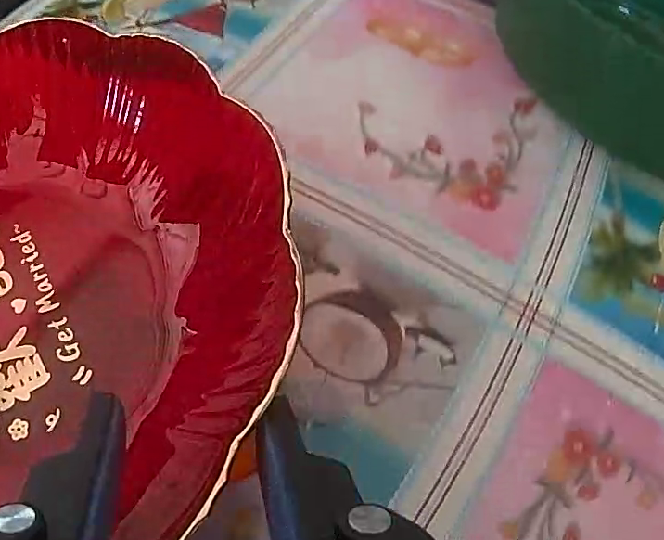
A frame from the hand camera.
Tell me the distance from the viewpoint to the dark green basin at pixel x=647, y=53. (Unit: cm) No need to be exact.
16 cm
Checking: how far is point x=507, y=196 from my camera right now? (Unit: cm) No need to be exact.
21 cm
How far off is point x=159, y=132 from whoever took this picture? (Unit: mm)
169 mm
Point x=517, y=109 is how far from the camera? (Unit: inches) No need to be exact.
9 in
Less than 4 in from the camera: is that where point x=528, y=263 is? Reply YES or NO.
NO
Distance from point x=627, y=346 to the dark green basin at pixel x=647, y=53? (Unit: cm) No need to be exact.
10 cm
